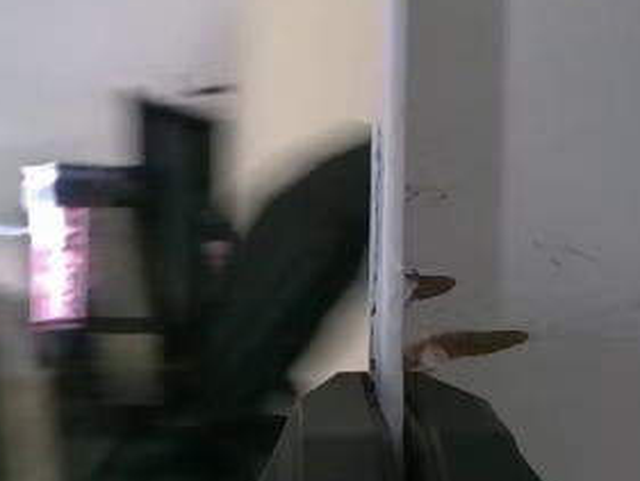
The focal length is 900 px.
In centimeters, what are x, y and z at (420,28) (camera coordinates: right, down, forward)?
(1.2, -2.5, 10.9)

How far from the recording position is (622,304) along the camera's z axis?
0.106 metres

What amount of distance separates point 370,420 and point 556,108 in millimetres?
49

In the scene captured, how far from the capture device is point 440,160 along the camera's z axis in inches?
4.25

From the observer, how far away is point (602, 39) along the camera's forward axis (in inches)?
4.39

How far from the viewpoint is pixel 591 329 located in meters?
0.106

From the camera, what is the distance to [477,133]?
0.356 feet

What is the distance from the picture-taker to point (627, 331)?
106mm

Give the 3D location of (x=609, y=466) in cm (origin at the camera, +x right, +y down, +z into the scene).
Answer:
(3.5, 2.7, 10.7)

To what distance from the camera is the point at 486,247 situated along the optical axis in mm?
107

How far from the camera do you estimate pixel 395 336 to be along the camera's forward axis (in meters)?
0.089

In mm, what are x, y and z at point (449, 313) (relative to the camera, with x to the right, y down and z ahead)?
(15, 9, 107)

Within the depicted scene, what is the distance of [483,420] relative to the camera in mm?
80
